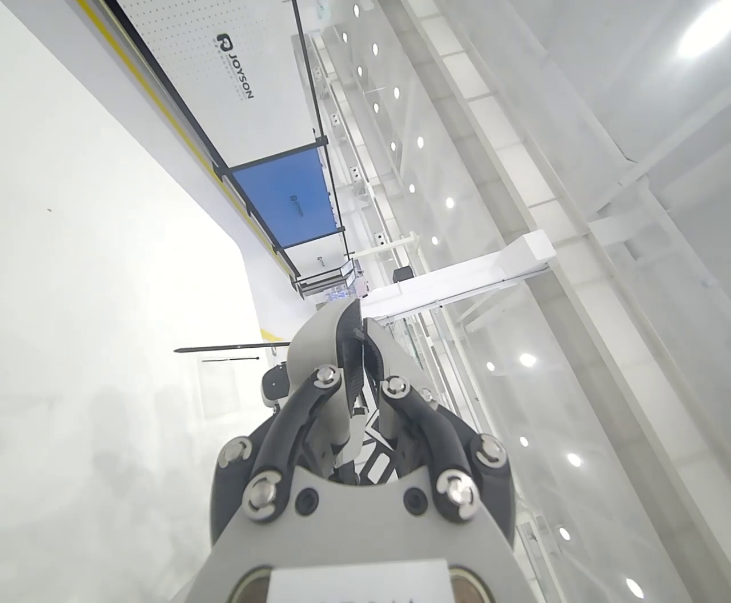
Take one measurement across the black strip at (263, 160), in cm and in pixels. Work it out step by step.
True span ≈ 90.8 cm
Opposite edges: (228, 172), (327, 139)
Apparent span = √((327 − 228)² + (172 − 139)²) = 104 px
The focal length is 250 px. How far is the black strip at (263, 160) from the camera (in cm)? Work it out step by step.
Depth = focal length × true span / apparent span = 250 × 90.8 / 104 = 218.3 cm
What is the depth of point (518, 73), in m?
2.783
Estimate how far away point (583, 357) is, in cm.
276.9
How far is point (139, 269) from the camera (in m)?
0.320
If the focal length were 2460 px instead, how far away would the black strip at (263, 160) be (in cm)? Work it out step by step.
Depth = focal length × true span / apparent span = 2460 × 90.8 / 104 = 2147.8 cm
